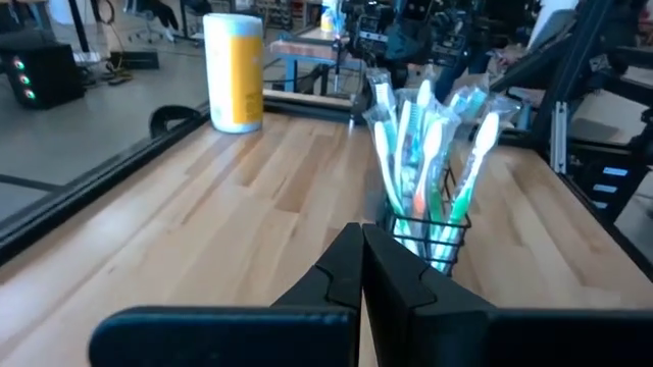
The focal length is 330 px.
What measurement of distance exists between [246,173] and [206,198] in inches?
3.52

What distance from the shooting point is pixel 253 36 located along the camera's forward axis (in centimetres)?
60.6

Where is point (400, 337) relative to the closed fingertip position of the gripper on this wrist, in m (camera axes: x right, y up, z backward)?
(0.004, -0.011, 0.045)

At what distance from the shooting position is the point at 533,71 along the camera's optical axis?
66.5 centimetres

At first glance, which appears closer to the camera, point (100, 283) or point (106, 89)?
point (100, 283)

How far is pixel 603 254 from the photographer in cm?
44.0

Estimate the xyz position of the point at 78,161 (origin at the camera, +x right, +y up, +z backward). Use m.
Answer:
(-1.678, 0.165, -2.189)

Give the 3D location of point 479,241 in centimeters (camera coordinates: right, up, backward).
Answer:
(20.4, -7.5, -44.7)

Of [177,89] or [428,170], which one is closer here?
[428,170]

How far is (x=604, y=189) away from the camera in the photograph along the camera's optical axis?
0.740 m

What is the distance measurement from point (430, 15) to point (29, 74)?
141.08 inches

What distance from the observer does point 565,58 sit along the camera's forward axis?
2.095 feet

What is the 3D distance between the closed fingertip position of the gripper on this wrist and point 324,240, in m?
0.321

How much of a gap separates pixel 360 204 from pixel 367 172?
103mm

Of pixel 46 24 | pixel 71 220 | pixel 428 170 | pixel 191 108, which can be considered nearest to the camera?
pixel 428 170

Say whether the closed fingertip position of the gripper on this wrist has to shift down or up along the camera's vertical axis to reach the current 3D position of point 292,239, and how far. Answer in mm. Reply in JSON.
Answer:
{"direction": "down", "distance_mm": 49}

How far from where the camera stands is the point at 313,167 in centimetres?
58.9

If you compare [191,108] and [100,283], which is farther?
[191,108]

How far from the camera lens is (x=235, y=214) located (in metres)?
0.459

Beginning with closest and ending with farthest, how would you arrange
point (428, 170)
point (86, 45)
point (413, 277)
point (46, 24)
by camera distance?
point (413, 277), point (428, 170), point (46, 24), point (86, 45)

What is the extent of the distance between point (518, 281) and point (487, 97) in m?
0.219

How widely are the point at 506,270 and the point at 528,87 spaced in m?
0.480

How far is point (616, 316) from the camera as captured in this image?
3.5 cm

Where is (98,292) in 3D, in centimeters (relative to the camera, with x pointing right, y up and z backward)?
(-23.5, -10.8, -33.4)

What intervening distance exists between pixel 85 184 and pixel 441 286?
53.5cm

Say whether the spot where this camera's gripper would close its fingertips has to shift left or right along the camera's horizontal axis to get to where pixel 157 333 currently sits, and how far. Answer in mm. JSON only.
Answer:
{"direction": "left", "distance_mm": 28}

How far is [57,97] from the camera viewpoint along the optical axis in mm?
3026
